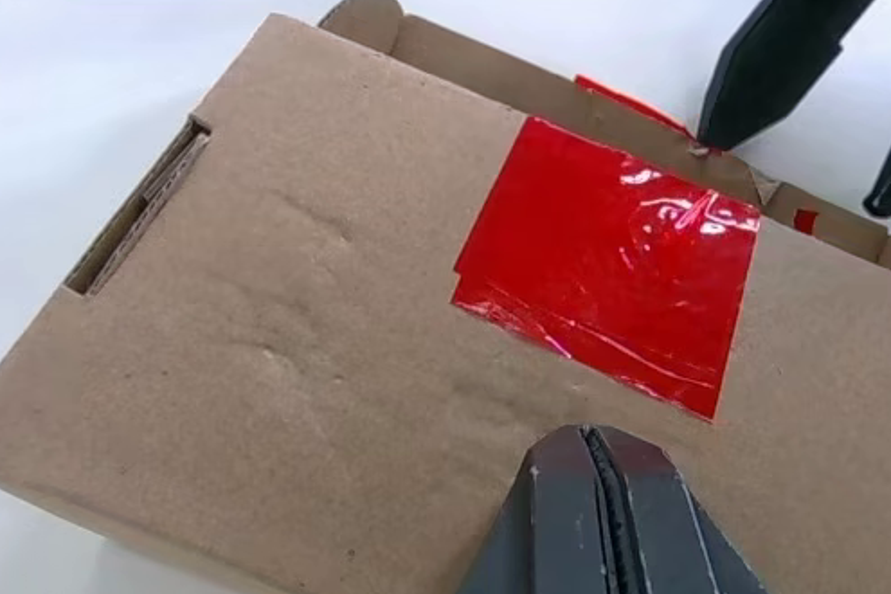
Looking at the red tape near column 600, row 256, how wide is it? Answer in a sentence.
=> I'd say 5 centimeters.
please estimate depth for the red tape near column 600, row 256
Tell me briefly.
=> Around 12 centimeters.
